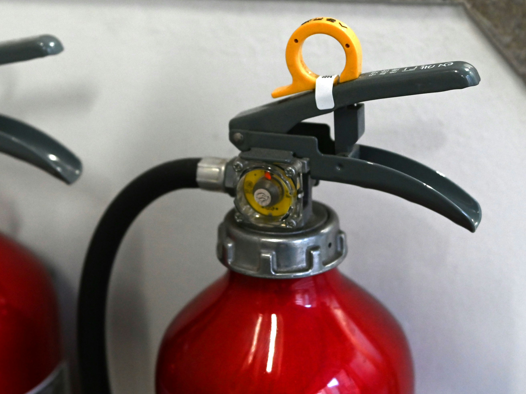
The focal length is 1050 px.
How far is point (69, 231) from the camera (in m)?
0.743
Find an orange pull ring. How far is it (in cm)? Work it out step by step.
Position in the image: (302, 67)
Edge pixels: (272, 93), (354, 33)
Size in pixels = √((354 - 272)² + (93 - 33)²) = 102 px
Real size ≈ 5.0 cm
Depth = focal length · real size / size in pixels = 1050 · 5.0 / 102 = 51.5 cm
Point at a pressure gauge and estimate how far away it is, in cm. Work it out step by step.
Position in the image: (269, 194)
Edge pixels: (240, 172), (298, 217)
Size in pixels = √((298 - 240)² + (217 - 172)²) = 73 px
Real size ≈ 3.8 cm
Depth = focal length · real size / size in pixels = 1050 · 3.8 / 73 = 54.7 cm
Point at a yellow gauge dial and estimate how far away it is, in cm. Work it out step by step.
Position in the image: (266, 192)
Edge pixels: (245, 174), (287, 211)
Size in pixels = √((287 - 245)² + (211 - 174)²) = 56 px
Real size ≈ 2.9 cm
Depth = focal length · real size / size in pixels = 1050 · 2.9 / 56 = 54.4 cm
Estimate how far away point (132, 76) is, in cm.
68.8
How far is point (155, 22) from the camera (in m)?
0.670
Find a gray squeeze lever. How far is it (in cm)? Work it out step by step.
Position in the image: (351, 128)
Edge pixels: (238, 114), (478, 204)
Size in pixels = √((478 - 238)² + (204 - 114)²) = 256 px
Real size ≈ 12.9 cm
Depth = focal length · real size / size in pixels = 1050 · 12.9 / 256 = 52.9 cm
